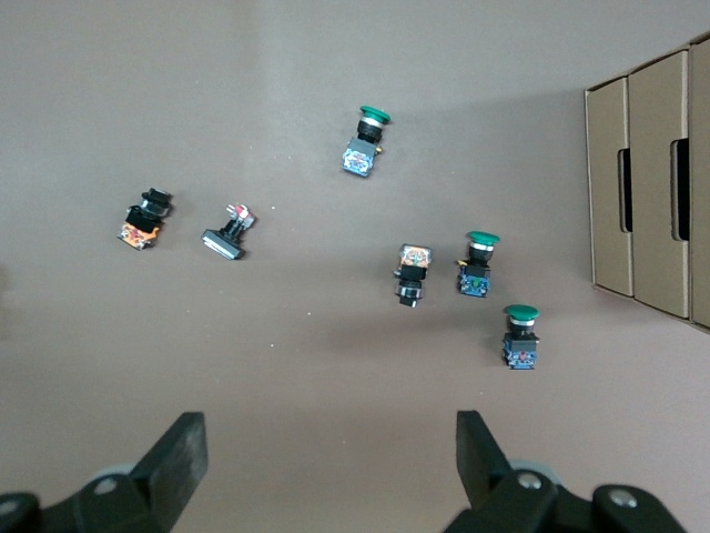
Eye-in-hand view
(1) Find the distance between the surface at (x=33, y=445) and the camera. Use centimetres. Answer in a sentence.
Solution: In camera coordinates, the surface at (x=33, y=445) has a depth of 61.8 cm.
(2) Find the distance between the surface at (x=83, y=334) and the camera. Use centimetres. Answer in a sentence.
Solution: In camera coordinates, the surface at (x=83, y=334) has a depth of 58.7 cm.
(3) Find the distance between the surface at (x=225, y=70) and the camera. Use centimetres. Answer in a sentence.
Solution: In camera coordinates, the surface at (x=225, y=70) has a depth of 52.3 cm.
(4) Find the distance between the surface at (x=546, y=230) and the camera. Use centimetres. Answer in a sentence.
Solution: In camera coordinates, the surface at (x=546, y=230) has a depth of 54.3 cm.
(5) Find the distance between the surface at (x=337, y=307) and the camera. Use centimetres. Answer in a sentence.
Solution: In camera coordinates, the surface at (x=337, y=307) has a depth of 56.9 cm.
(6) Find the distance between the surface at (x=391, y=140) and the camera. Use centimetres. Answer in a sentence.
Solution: In camera coordinates, the surface at (x=391, y=140) has a depth of 53.1 cm.
